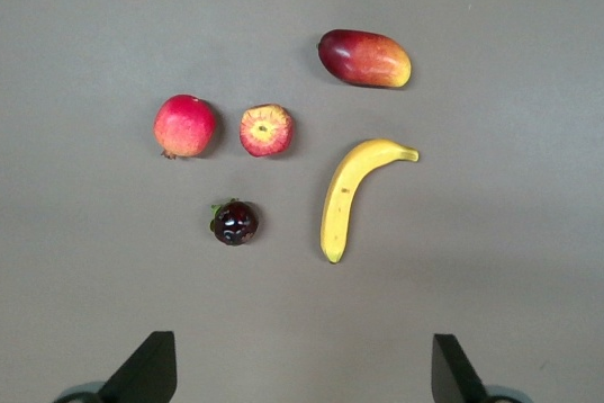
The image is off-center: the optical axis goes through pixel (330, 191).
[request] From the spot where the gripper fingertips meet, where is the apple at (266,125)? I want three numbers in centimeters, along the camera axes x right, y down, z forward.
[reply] (-7.0, -14.4, 37.8)
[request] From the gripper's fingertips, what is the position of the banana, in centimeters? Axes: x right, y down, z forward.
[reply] (6.0, -10.9, 41.1)
